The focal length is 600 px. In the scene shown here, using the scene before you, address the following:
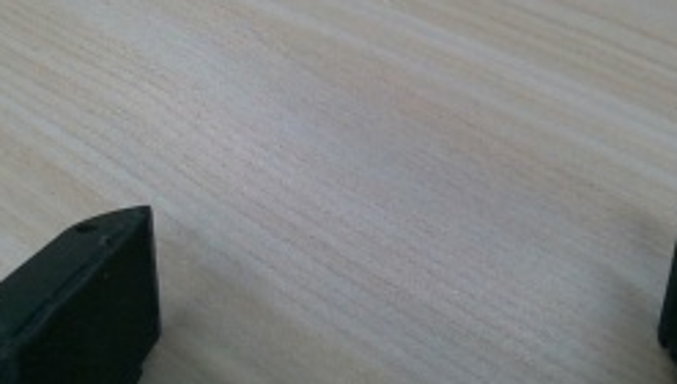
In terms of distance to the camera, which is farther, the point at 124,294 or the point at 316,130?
the point at 316,130

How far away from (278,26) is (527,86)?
0.187ft

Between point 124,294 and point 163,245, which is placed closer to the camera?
point 124,294

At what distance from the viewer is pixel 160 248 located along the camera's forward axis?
0.111 meters

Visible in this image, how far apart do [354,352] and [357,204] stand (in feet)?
0.092

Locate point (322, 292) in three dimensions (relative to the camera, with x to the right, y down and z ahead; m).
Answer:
(-0.003, 0.018, 0.107)

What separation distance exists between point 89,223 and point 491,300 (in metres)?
0.067

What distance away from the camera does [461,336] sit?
0.336 ft

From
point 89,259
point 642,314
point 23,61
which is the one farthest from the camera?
point 23,61

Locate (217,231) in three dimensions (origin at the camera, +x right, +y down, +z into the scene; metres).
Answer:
(-0.023, 0.007, 0.113)

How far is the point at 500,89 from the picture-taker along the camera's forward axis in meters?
0.126

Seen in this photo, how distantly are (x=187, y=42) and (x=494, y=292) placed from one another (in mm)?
85

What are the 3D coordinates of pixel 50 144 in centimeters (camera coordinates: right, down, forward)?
(-5.9, -1.0, 12.2)

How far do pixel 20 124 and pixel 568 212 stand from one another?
4.42 inches

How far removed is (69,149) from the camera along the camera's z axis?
0.122 m

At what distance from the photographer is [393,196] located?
0.378 feet

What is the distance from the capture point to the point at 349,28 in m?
0.135

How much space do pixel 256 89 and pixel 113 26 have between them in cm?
3.9

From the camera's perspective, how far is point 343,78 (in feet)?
0.422

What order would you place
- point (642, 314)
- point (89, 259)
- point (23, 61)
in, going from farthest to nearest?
point (23, 61), point (642, 314), point (89, 259)

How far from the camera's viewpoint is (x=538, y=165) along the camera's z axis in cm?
11.8

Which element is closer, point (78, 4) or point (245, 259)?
point (245, 259)

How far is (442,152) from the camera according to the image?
119 mm
